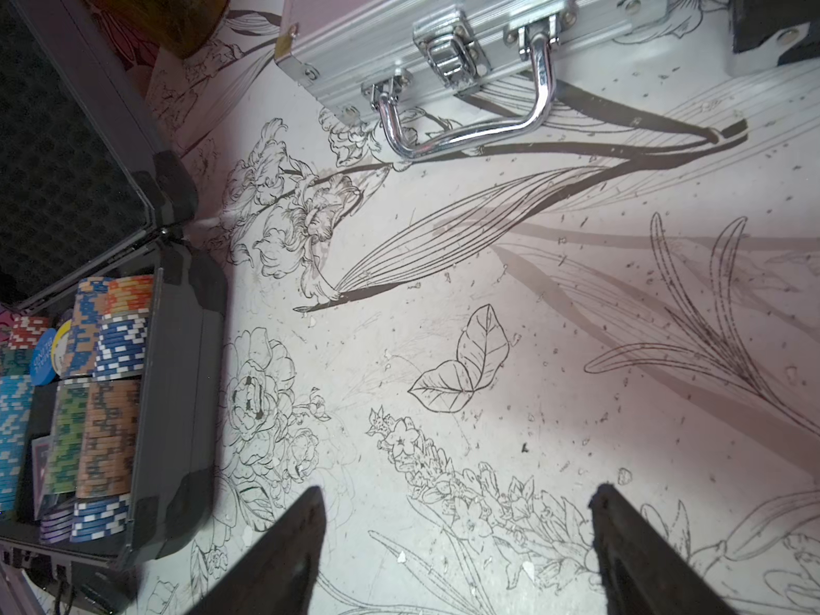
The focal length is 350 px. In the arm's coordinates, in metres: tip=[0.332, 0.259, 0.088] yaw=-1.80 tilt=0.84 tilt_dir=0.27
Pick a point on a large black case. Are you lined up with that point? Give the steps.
Large black case: at (81, 194)
Going straight down, the gripper lands at: (539, 465)
Gap right in the picture ≈ -0.341 m
Gap up in the picture ≈ 0.178 m
Picture right, in the arm's axes = (cos(yaw), sin(yaw)) = (cos(-1.80), sin(-1.80)) = (-0.227, -0.974)
Picture up, in the arm's axes = (-sin(yaw), cos(yaw)) = (0.974, -0.227)
Move = gap right × picture right + gap up × picture up = -0.341 × (-0.227, -0.974) + 0.178 × (0.974, -0.227) = (0.251, 0.292) m
Target = tip + move = (0.332, 0.259) + (0.251, 0.292) = (0.583, 0.551) m
Length of the move = √(0.251² + 0.292²) = 0.385 m
Lined up (within 0.02 m)? 0.385 ≥ 0.02, so no
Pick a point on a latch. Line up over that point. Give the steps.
Latch: at (446, 42)
Going straight down, the gripper lands at: (539, 465)
Gap right in the picture ≈ -0.024 m
Gap up in the picture ≈ 0.194 m
Picture right, in the arm's axes = (cos(yaw), sin(yaw)) = (cos(-1.80), sin(-1.80)) = (-0.227, -0.974)
Picture up, in the arm's axes = (-sin(yaw), cos(yaw)) = (0.974, -0.227)
Move = gap right × picture right + gap up × picture up = -0.024 × (-0.227, -0.974) + 0.194 × (0.974, -0.227) = (0.194, -0.021) m
Target = tip + move = (0.332, 0.259) + (0.194, -0.021) = (0.526, 0.238) m
Length of the move = √(0.194² + (-0.021)²) = 0.195 m
Lined up already (within 0.02 m)? 0.195 ≥ 0.02, so no
